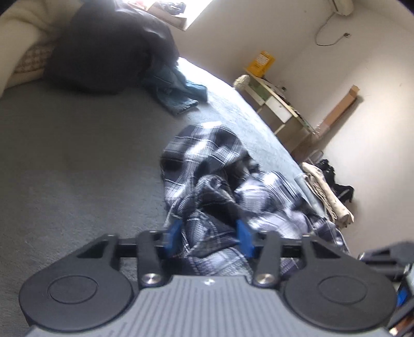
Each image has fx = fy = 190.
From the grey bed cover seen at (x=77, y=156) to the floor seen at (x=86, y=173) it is 0.9 inches.
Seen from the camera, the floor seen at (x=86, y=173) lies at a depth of 6.1 inches.
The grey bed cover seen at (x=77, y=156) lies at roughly 6.2 inches from the camera.
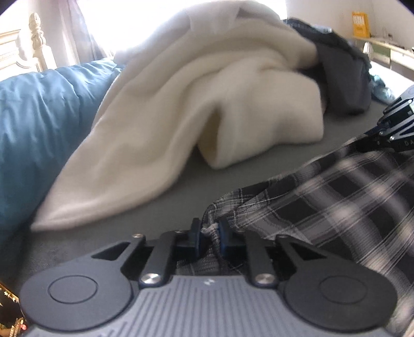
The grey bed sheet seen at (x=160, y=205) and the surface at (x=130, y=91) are 7.2 inches apart.
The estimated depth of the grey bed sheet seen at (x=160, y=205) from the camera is 7.8 inches.
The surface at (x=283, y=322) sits 1.5 inches from the camera.
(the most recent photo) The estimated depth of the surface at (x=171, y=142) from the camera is 7.8 inches.
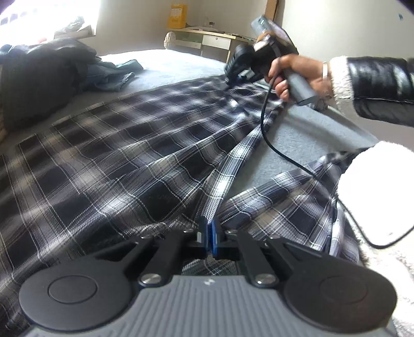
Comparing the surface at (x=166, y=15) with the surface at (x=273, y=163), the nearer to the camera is the surface at (x=273, y=163).
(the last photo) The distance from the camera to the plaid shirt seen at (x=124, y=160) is 7.2 inches.
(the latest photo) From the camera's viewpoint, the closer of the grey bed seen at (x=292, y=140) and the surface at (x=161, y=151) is the surface at (x=161, y=151).
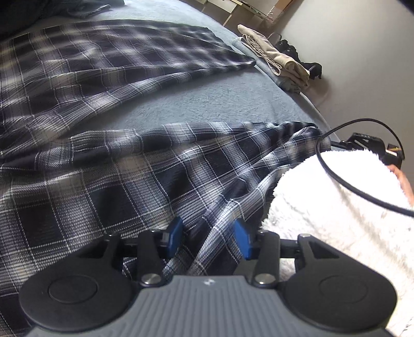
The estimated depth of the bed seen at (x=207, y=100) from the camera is 10.0 inches.
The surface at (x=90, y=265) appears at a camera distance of 2.2 inches.
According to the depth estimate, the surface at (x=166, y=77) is 8.9 inches from the camera.
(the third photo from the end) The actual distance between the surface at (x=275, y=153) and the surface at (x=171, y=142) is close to 4.7 inches.
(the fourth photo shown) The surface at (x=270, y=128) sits 11.7 inches from the camera.
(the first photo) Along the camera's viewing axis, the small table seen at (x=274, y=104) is 55.1 inches out.
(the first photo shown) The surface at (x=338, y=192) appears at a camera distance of 51.0 inches.
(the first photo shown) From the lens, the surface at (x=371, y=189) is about 47.3 inches away.
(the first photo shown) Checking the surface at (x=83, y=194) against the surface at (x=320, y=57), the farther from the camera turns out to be the surface at (x=320, y=57).
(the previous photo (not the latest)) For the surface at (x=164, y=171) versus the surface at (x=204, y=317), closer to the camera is the surface at (x=204, y=317).
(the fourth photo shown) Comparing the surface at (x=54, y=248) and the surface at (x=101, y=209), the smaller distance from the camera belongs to the surface at (x=54, y=248).
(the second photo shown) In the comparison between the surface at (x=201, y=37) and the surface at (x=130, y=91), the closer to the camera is the surface at (x=201, y=37).
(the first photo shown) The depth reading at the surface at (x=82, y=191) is 5.6 inches.
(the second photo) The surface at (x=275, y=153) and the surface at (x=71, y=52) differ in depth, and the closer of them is the surface at (x=275, y=153).
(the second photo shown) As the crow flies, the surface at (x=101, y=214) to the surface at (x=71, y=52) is 55.2 inches.
